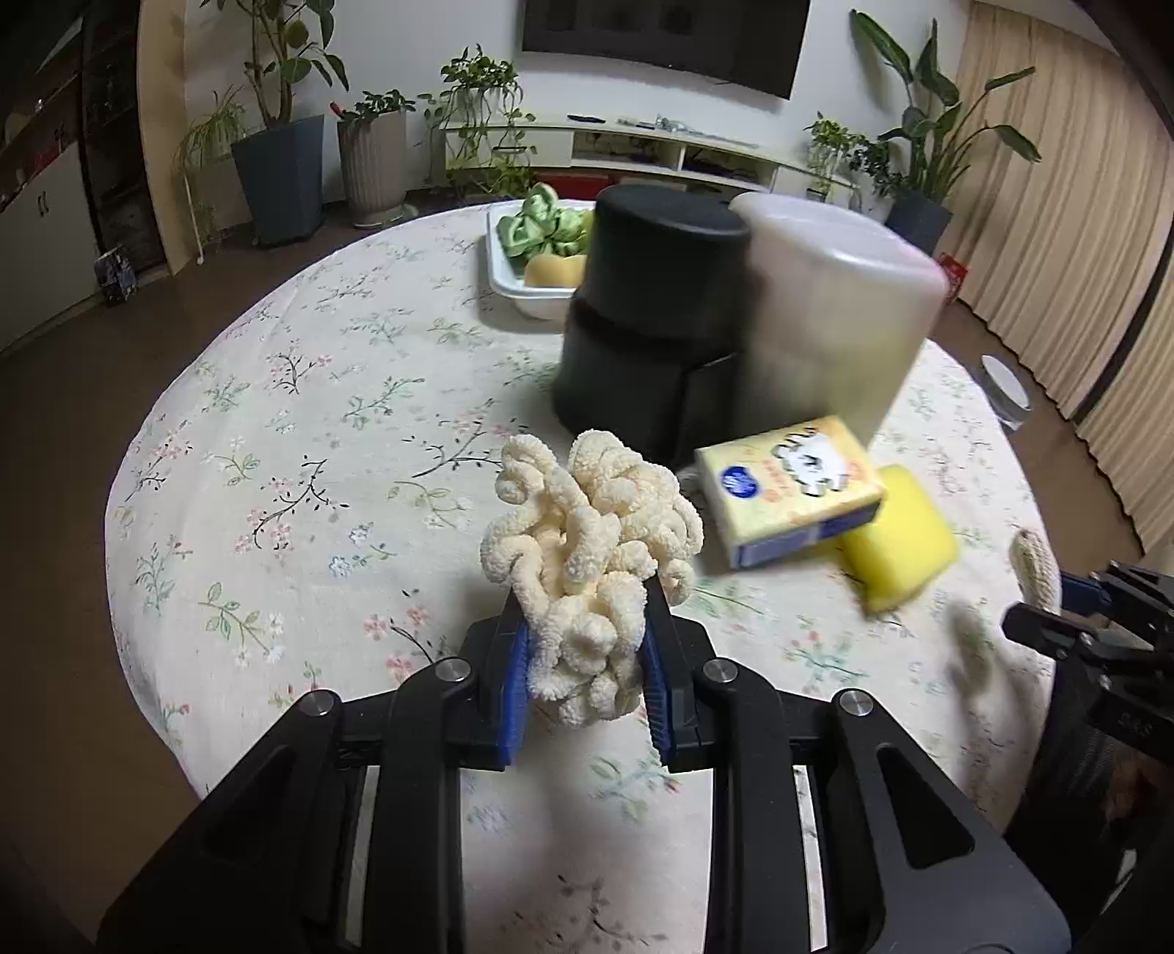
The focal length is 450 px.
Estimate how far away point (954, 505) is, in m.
0.224
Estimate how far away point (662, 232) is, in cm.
14.7
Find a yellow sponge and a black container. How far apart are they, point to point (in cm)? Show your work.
Yellow sponge: at (894, 555), depth ≈ 16.7 cm
Black container: at (658, 306), depth ≈ 16.7 cm
Offset in the image plane ≈ 15.1 cm
Depth offset = 16.7 - 16.7 = 0.0 cm
Distance = sqrt(offset in the image plane^2 + depth offset^2) = sqrt(15.1^2 + 0.0^2) = 15.1 cm
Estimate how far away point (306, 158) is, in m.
1.221
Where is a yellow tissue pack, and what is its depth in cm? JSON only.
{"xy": [789, 488], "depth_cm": 17.3}
